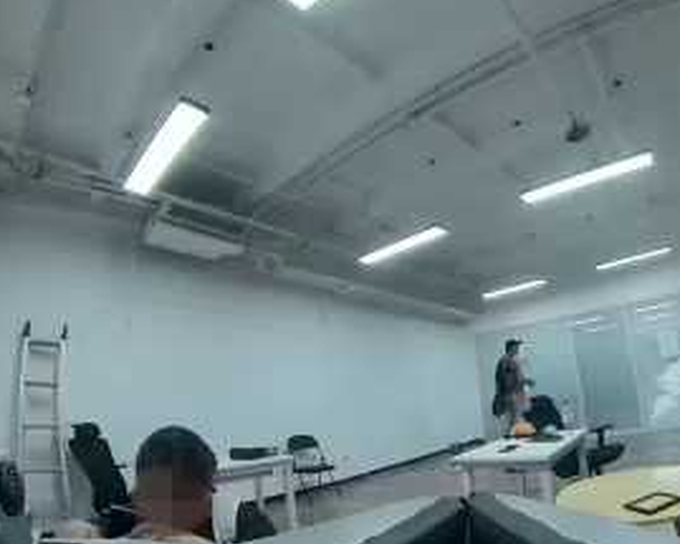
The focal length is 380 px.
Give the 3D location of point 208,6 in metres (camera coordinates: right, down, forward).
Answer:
(-0.907, -1.633, 2.258)

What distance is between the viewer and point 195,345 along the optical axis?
4.611 metres

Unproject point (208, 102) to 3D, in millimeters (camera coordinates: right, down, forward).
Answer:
(-1118, -1366, 3157)

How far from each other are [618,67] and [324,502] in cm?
549.5

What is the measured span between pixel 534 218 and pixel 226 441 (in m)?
5.353

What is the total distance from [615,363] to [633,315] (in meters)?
0.899

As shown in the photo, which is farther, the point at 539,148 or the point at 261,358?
the point at 261,358

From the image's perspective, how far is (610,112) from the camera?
309.3 centimetres

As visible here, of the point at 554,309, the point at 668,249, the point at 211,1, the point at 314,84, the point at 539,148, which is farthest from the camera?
the point at 554,309

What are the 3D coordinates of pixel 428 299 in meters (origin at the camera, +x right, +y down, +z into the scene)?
(1.532, 0.485, 6.645)

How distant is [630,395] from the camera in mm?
4854

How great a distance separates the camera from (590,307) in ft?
18.440

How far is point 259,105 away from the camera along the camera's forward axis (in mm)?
3192

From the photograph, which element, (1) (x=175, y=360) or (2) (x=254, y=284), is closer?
(1) (x=175, y=360)

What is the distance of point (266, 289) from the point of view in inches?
213.49

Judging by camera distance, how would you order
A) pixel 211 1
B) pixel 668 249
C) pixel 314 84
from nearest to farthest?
pixel 211 1 < pixel 314 84 < pixel 668 249

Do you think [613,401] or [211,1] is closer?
[211,1]

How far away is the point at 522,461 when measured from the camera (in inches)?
66.60

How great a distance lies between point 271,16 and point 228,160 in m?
1.728

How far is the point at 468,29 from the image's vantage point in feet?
7.688

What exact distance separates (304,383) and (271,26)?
13.799 ft

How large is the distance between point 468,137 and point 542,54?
1.423 meters

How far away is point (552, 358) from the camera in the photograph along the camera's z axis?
19.484 feet
